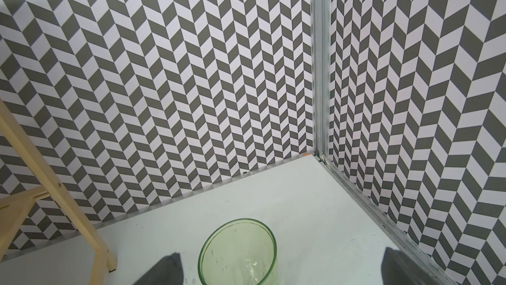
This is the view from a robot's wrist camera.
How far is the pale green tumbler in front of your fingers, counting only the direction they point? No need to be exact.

5 in

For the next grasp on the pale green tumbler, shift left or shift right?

left

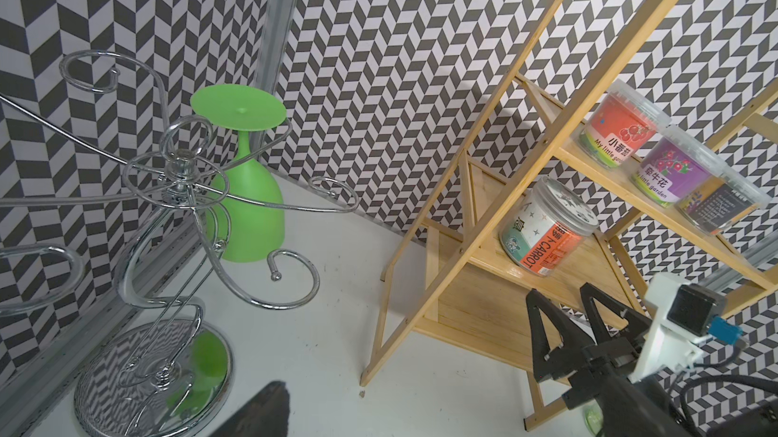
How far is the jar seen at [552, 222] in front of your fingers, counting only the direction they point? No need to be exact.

10 in

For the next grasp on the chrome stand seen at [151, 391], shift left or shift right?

left

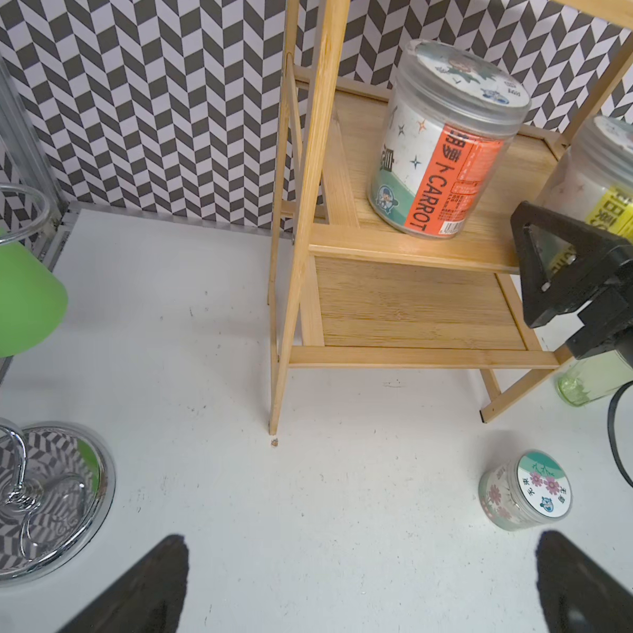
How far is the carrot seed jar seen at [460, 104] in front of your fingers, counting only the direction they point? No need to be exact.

7 in

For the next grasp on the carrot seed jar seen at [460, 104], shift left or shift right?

right

